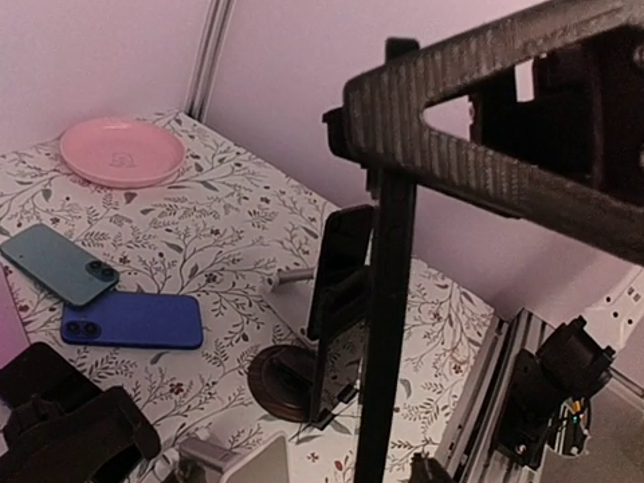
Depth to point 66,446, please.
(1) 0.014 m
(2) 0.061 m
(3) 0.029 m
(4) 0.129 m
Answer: (4)
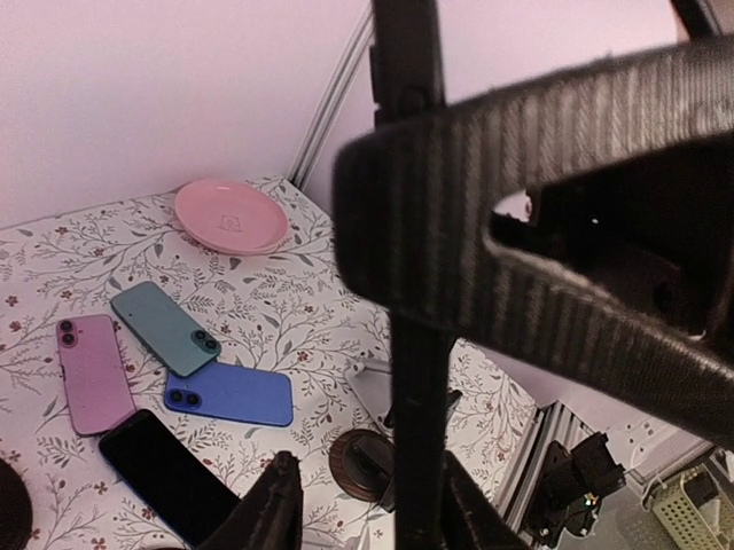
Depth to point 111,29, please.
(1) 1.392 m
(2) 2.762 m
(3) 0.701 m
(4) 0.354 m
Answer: (4)
